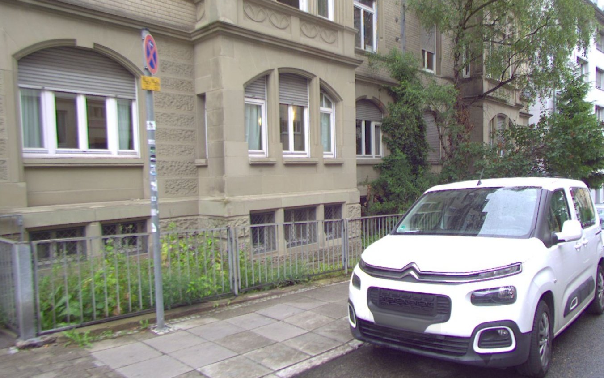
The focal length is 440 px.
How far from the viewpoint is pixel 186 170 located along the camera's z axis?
949 centimetres

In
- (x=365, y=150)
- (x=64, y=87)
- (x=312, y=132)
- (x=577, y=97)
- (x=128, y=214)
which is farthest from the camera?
(x=577, y=97)

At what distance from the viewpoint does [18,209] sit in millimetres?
7390

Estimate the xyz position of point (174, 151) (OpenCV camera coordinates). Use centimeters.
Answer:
(-259, -74, 928)

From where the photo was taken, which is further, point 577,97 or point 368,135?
point 577,97

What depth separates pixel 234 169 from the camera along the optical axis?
9.13m

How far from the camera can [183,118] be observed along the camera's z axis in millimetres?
9452

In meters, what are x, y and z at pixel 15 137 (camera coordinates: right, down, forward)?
(-4.53, -0.78, 7.36)

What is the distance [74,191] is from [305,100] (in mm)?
5355

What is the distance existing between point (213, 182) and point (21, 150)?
3291mm

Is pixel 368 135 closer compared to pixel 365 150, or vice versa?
pixel 365 150

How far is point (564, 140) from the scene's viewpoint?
525 inches

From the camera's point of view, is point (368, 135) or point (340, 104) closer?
point (340, 104)

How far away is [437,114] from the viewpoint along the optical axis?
1444 cm

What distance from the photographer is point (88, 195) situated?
8240 mm

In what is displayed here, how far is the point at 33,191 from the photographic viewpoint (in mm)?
7658

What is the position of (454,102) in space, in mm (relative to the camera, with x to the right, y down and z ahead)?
(4463, -2437, 12747)

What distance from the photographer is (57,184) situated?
7.89 m

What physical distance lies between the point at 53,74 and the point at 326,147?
6228 mm

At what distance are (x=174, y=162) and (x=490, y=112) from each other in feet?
45.5

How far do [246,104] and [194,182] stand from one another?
6.52 ft

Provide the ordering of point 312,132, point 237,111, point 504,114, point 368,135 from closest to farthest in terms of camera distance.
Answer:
point 237,111
point 312,132
point 368,135
point 504,114

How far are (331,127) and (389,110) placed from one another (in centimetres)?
395
